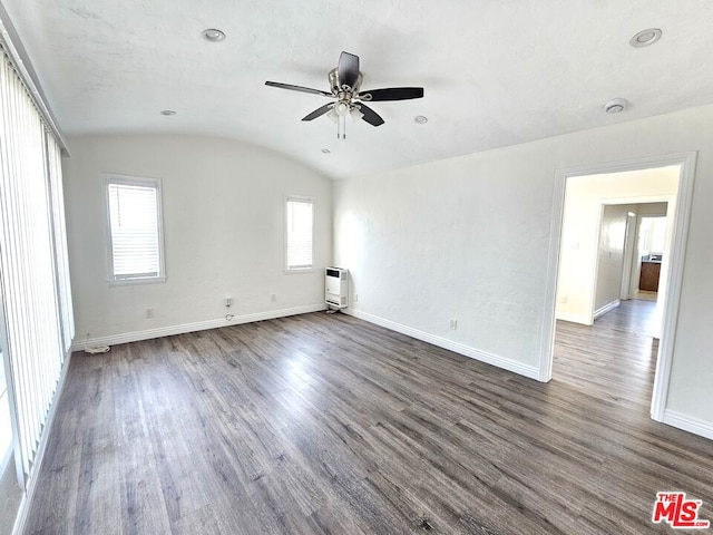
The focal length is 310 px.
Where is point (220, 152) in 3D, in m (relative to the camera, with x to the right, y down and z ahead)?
(-2.13, -1.80, 4.86)

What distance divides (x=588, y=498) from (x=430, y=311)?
2.76 meters

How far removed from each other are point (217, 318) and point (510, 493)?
454 centimetres

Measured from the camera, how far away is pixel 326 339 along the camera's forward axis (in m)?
4.62

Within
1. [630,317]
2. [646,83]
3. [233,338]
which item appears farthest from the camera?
[630,317]

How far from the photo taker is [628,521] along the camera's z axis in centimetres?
173

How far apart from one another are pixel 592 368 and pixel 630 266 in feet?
17.7

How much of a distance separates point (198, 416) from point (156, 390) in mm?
763

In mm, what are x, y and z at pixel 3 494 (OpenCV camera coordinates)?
(-1650, 1061, 1462)

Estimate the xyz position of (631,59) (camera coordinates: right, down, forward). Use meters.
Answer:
(1.86, -1.40, 2.11)

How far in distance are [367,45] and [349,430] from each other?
9.73ft

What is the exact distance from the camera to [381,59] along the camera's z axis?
8.21 feet

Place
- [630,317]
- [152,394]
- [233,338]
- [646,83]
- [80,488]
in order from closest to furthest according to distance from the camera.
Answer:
[80,488] < [646,83] < [152,394] < [233,338] < [630,317]

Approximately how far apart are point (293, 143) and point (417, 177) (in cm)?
194

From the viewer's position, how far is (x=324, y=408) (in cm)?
279

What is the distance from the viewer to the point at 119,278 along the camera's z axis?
4.25 m

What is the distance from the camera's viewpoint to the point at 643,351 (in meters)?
4.23

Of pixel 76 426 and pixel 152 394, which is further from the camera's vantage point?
pixel 152 394

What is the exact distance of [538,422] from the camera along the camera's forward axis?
262 centimetres

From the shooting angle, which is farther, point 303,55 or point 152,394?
point 152,394

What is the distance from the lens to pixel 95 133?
12.7 ft

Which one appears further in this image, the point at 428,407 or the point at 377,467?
the point at 428,407

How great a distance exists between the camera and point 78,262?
3.96 m
